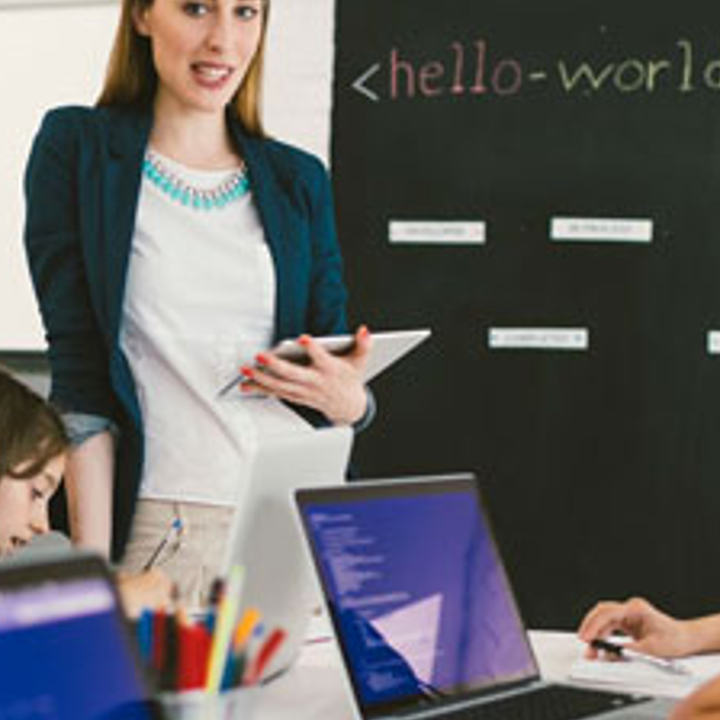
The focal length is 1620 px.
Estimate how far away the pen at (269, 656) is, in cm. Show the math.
Opposite edges: (274, 629), (260, 684)
Physical span across the line of sight ≈ 4.3 cm
Span in the image = √((274 - 260)² + (684 - 629)²) = 57 px
Depth = focal length × physical span / span in the image = 1620 × 4.3 / 57 = 122.2 cm
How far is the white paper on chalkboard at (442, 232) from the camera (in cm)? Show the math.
Opposite edges: (388, 232), (485, 232)
Physical span across the line of sight ≈ 24.5 cm
Span in the image = 485 - 388 = 97 px
Depth = focal length × physical span / span in the image = 1620 × 24.5 / 97 = 409.2 cm
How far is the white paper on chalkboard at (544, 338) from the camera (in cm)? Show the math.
Opposite edges: (487, 338), (588, 339)
Physical span across the line of sight ≈ 25.0 cm
Span in the image = √((588 - 487)² + (339 - 338)²) = 101 px
Depth = focal length × physical span / span in the image = 1620 × 25.0 / 101 = 401.0 cm
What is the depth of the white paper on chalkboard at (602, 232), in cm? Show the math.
Opposite edges: (549, 230), (654, 231)
Physical span across the line of sight ≈ 25.6 cm
Span in the image = √((654 - 549)² + (231 - 230)²) = 105 px
Depth = focal length × physical span / span in the image = 1620 × 25.6 / 105 = 395.0 cm
